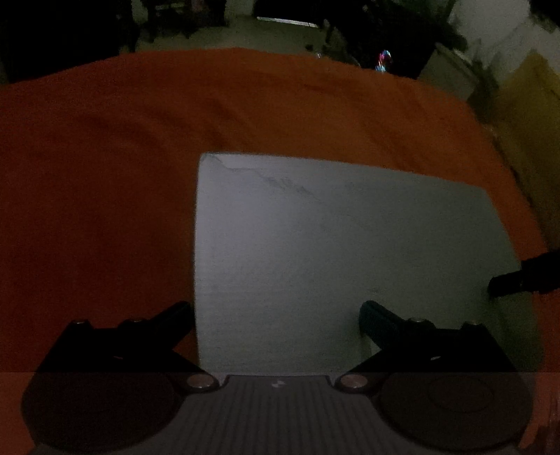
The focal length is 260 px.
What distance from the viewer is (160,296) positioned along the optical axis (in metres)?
0.24

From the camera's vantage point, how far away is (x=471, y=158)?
0.52m

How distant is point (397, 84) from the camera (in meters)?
0.62

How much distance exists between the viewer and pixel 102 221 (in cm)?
26.3

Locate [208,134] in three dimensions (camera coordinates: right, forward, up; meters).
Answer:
(-0.113, 0.360, 0.167)

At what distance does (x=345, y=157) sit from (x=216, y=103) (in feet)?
0.80

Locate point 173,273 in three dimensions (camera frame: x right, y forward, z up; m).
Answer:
(-0.114, 0.256, -0.031)

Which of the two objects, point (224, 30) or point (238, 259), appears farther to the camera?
point (224, 30)

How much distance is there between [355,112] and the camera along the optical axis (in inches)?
18.75

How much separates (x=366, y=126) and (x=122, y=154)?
43.8 centimetres

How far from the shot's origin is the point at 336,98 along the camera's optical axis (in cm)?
48.9

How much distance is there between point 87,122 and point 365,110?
22.07 inches

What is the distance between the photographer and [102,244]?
9.88 inches

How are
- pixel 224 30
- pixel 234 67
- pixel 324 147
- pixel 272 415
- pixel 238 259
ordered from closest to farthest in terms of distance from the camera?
pixel 272 415 → pixel 238 259 → pixel 324 147 → pixel 234 67 → pixel 224 30

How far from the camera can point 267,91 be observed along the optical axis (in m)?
0.45

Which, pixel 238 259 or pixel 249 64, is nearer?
pixel 238 259

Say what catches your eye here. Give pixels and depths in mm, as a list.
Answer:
- orange cloth (104,175): 291 mm
- flat pale grey-white board (335,252): 154 mm

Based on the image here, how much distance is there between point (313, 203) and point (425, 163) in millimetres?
404
